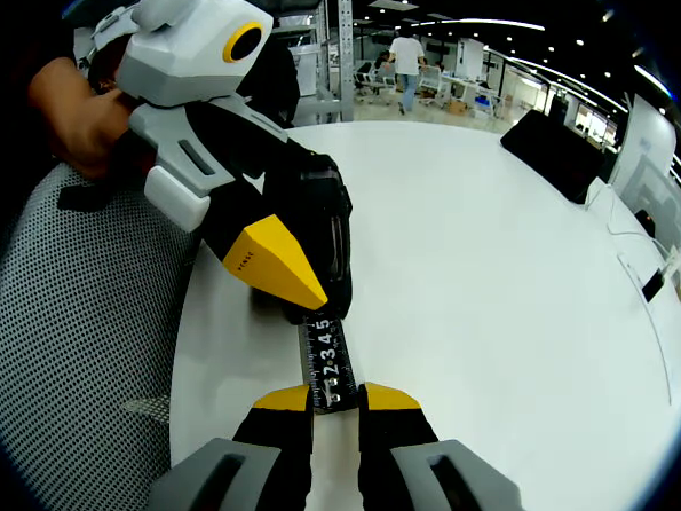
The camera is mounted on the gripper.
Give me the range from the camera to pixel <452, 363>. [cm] 13.1 cm
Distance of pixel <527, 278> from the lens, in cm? 17.3 cm
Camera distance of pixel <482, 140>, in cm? 41.9 cm
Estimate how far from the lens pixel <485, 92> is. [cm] 288.2 cm
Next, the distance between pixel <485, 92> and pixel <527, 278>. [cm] 455.2 cm
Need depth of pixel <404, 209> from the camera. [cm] 23.6 cm
